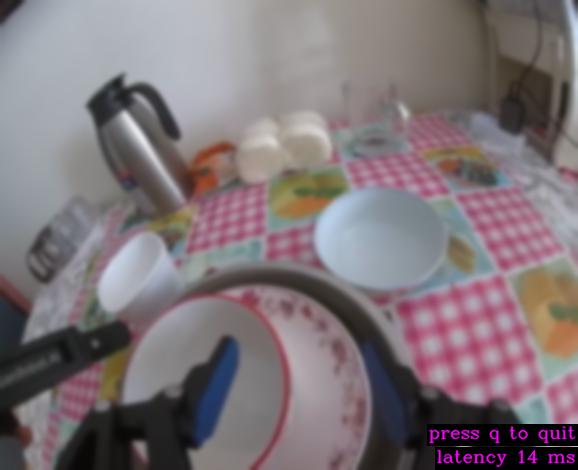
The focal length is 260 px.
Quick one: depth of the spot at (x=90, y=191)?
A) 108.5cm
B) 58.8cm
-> B)
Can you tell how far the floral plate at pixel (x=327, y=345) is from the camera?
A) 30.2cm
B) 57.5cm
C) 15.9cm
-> C)
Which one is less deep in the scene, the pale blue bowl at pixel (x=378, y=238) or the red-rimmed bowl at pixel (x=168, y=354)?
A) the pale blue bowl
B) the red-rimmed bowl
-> B)
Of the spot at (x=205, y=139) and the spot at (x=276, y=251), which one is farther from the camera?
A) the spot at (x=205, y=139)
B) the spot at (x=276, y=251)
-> A)
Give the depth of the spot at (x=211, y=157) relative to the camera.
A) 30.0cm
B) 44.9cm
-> B)
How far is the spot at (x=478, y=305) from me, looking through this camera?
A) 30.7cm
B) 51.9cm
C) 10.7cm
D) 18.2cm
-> D)
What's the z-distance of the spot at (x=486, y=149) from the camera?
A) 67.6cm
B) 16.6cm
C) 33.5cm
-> C)
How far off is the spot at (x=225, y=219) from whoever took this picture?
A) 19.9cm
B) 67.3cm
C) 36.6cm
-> C)
